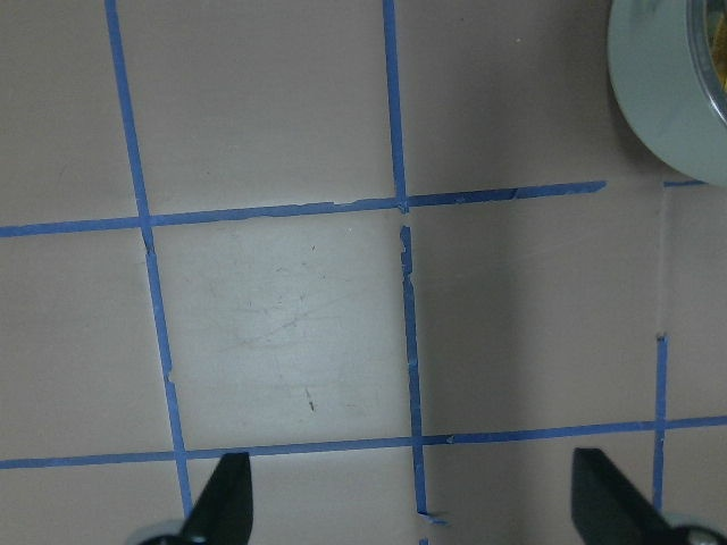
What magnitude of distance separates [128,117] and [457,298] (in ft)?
1.122

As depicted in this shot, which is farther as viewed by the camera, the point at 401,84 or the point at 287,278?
the point at 287,278

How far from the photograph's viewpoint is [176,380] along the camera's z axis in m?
0.521

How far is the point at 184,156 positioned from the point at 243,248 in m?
0.098

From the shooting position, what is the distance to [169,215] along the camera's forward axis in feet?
1.603

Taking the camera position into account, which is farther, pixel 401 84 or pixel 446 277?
pixel 446 277

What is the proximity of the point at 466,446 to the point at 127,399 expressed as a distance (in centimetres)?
34.2

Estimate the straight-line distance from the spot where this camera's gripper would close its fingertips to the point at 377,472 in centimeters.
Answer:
40.3

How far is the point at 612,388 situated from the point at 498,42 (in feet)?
1.124

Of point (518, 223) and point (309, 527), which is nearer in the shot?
point (518, 223)

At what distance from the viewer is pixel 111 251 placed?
0.496 meters

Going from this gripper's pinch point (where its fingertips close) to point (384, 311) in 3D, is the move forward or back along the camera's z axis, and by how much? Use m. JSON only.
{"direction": "forward", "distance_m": 0.343}

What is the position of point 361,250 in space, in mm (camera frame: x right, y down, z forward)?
(-4, -23, 492)

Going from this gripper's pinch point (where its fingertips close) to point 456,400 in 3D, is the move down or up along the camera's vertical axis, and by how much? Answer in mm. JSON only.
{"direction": "down", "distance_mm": 67}

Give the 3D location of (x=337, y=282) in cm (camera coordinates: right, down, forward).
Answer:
(-2.7, 0.7, 49.8)

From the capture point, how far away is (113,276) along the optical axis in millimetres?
501

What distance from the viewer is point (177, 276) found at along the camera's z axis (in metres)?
0.500

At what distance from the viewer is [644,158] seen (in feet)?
1.548

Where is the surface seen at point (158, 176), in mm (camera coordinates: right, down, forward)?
(-190, -90, 482)

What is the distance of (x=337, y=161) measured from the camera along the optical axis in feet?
1.564

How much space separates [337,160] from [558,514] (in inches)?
16.59

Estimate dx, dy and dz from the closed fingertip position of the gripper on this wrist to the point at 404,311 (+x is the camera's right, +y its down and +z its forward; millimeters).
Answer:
(24, -22, 343)

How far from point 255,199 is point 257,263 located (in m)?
0.060

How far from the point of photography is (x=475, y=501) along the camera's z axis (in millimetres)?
541

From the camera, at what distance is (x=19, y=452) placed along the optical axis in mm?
539
